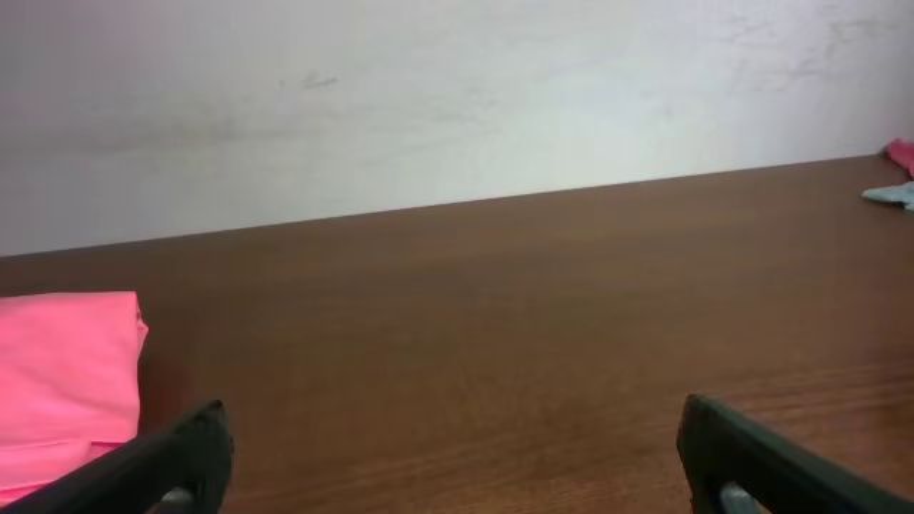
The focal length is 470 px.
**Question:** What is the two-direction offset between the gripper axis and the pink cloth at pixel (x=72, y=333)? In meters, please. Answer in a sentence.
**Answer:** The sideways and vertical offset from the gripper's axis to the pink cloth at pixel (x=72, y=333) is 0.271 meters left and 0.117 meters down.

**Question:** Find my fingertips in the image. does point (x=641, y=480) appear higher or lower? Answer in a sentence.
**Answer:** Point (x=641, y=480) is lower in the image.

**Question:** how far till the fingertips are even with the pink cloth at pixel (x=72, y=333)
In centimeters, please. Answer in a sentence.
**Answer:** Counting only the direction the gripper points, the pink cloth at pixel (x=72, y=333) is ahead of the jaw tips by 19.4 centimeters.

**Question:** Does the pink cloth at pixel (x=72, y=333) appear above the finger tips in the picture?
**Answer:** Yes.

